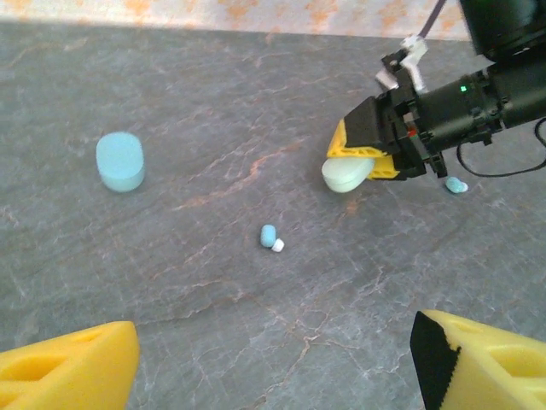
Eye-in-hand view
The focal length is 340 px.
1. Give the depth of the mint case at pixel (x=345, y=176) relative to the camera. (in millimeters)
346
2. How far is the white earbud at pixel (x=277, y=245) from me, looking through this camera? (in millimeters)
309
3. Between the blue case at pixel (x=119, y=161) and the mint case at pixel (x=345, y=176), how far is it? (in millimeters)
220
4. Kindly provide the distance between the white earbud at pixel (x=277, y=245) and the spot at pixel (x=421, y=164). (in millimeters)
157
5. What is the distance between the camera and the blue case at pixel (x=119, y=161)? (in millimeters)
306
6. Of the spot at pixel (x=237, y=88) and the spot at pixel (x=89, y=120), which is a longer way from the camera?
spot at pixel (x=237, y=88)
